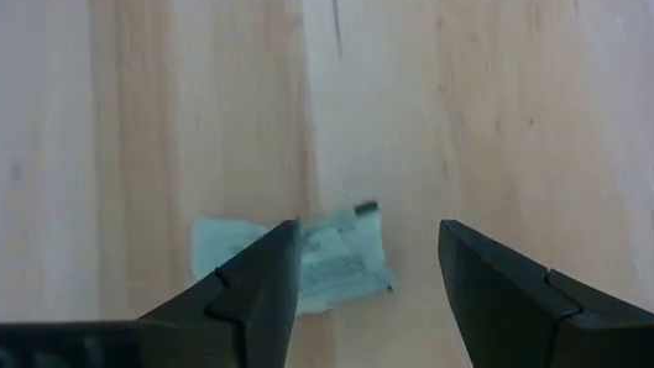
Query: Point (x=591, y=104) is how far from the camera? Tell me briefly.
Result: Close to 120 mm.
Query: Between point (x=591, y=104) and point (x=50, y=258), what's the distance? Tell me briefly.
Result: Just about 175 mm.
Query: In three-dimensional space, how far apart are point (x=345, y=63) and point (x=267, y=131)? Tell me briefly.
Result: About 33 mm, straight-line.
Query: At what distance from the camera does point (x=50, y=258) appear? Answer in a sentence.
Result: Point (x=50, y=258) sits about 129 mm away.
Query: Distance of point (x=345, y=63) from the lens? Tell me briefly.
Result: Depth: 129 mm.
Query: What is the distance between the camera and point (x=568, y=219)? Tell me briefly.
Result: Depth: 117 mm.
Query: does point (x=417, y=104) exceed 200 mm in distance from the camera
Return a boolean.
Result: false
